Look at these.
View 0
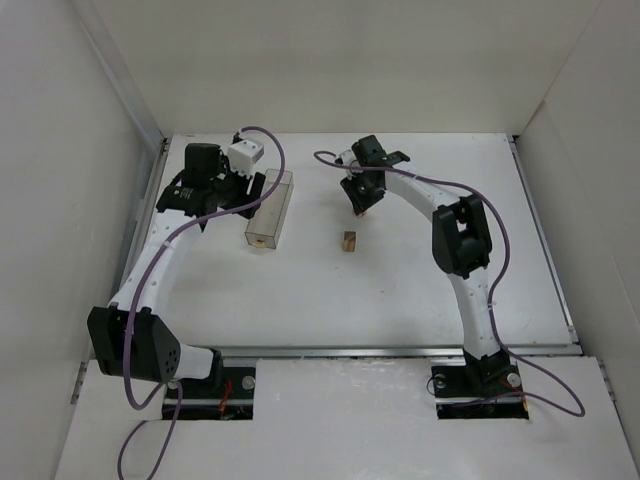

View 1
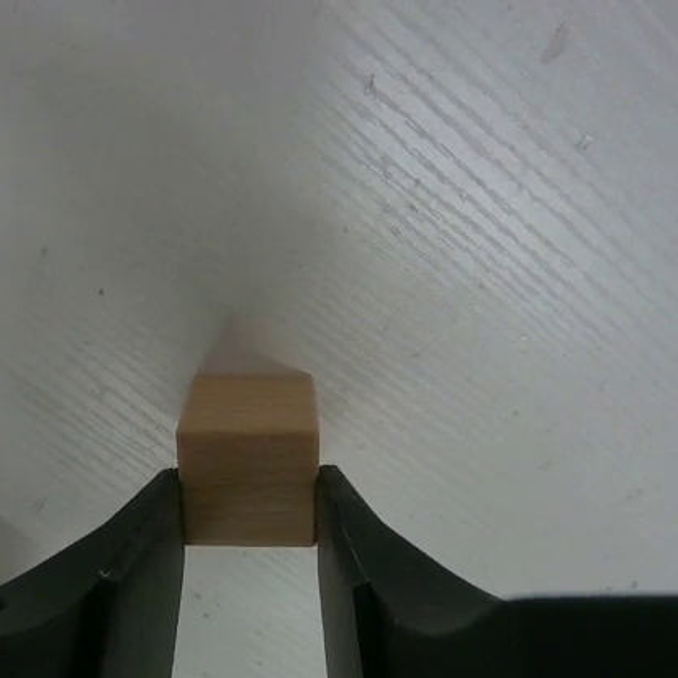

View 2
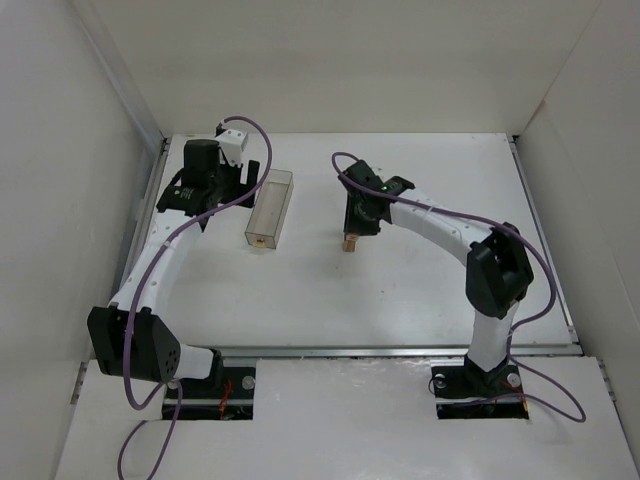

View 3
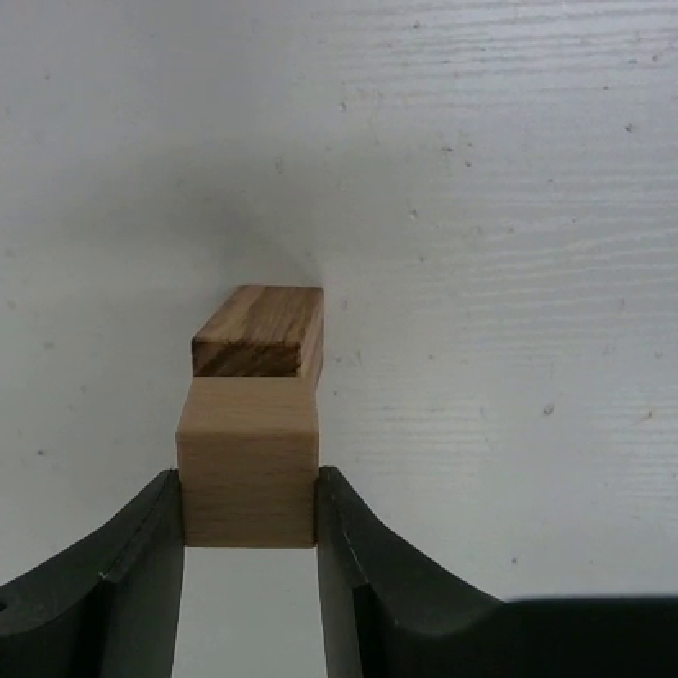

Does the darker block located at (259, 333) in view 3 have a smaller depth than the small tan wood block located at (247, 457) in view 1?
no
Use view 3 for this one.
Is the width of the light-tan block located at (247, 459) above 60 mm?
no
